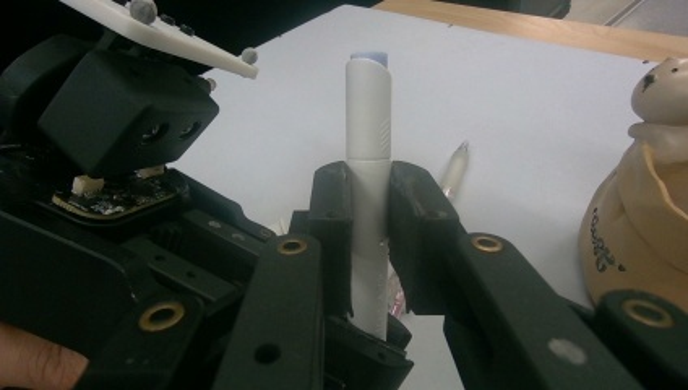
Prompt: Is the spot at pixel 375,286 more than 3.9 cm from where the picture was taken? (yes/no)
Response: yes

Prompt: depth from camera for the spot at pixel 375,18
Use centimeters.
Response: roughly 48.1 cm

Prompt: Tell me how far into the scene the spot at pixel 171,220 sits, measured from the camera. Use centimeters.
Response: roughly 12.6 cm

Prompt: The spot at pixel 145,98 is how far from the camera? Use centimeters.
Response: roughly 9.6 cm

